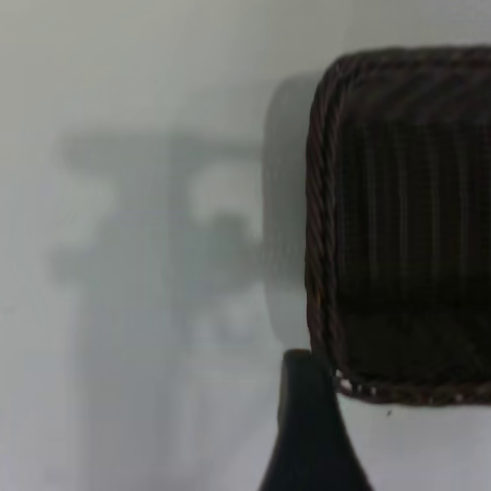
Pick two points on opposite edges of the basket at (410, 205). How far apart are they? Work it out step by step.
Real size ≈ 18.9 cm
Edge pixels: (408, 48), (408, 403)
Apparent size = 403 - 48 = 355 px
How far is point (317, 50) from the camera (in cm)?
43.0
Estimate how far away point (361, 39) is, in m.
0.430
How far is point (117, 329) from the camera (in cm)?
43.6
